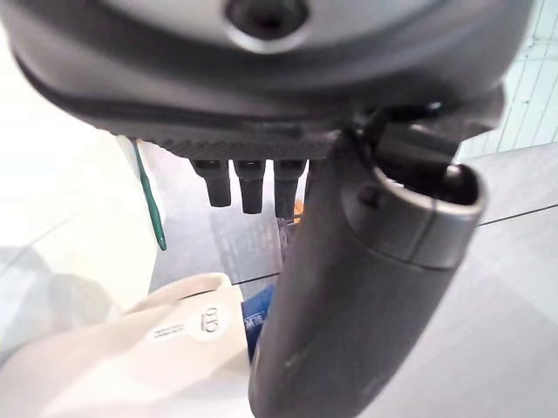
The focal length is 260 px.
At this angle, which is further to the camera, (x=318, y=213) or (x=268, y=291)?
(x=268, y=291)

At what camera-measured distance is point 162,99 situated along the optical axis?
51mm

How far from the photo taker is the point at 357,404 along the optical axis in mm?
75

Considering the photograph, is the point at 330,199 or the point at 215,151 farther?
the point at 215,151

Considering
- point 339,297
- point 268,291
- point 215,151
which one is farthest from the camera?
point 268,291

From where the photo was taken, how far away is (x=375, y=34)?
1.58 inches

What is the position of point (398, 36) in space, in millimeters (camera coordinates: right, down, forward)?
(18, -28, 40)

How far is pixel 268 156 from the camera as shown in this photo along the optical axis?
0.097 meters

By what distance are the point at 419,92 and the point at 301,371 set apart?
0.075 meters

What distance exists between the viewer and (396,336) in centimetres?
6.2

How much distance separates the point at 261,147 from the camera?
86mm

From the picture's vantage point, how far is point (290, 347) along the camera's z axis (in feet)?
0.247

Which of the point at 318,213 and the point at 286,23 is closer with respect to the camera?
the point at 286,23

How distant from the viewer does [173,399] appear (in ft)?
0.332

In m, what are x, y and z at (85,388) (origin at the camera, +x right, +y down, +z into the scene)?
(-0.077, 0.067, 0.103)

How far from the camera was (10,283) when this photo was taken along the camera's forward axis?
13.2cm

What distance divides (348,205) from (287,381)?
0.059 meters

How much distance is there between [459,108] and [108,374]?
0.143 meters

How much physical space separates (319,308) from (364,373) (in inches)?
0.89

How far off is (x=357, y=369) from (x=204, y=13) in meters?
0.083

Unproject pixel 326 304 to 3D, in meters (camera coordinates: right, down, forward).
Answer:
(0.011, 0.021, 0.064)

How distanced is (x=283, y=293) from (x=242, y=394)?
0.056 m

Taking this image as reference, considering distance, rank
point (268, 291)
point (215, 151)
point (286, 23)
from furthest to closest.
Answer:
point (268, 291) → point (215, 151) → point (286, 23)
